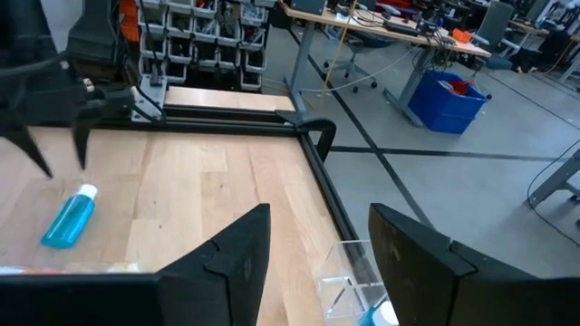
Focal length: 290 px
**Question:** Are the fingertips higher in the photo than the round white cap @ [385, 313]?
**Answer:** yes

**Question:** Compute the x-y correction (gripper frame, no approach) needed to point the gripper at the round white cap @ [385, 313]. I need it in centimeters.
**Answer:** right 8.1, down 17.9

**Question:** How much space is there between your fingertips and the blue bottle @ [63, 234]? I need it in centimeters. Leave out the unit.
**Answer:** 37.5

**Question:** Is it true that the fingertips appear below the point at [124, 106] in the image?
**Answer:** yes

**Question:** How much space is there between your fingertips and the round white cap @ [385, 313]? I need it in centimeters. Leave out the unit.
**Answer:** 22.9

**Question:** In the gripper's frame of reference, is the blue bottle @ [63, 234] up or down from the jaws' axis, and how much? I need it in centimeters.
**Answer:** down 14.4

